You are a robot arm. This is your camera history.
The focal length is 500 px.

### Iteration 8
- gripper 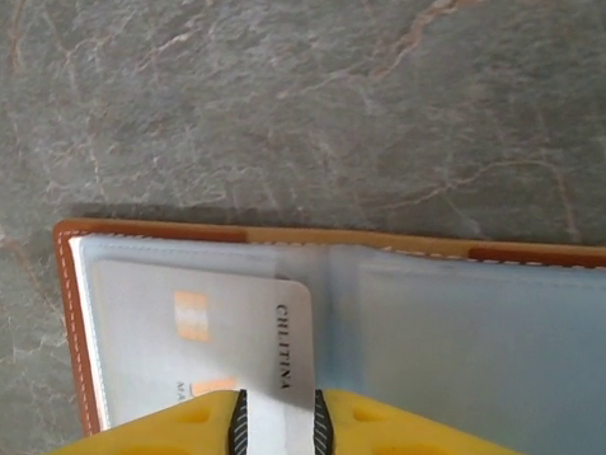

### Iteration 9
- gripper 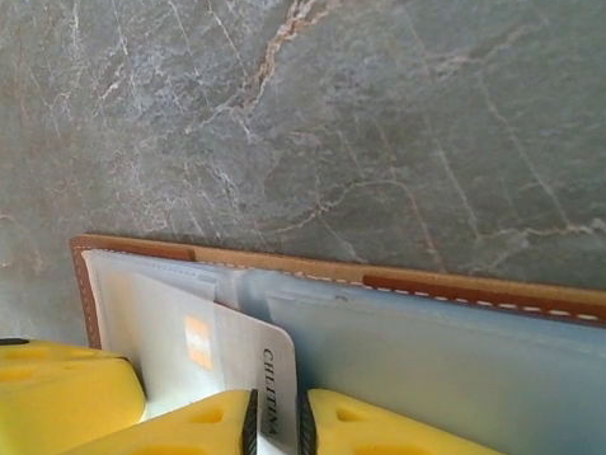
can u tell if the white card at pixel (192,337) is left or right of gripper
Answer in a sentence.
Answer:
In the photo, the white card at pixel (192,337) is found to the left of the gripper.
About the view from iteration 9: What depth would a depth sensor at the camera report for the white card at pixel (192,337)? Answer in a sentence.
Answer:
Relative to the camera, the white card at pixel (192,337) sits at a depth of 110 mm.
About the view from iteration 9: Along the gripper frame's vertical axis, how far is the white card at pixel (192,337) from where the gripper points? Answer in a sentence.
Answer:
In the end effector frame, the vertical misalignment between the approach axis and the white card at pixel (192,337) is 2 mm up.
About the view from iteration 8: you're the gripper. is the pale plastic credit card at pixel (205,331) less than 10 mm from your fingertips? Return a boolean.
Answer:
False
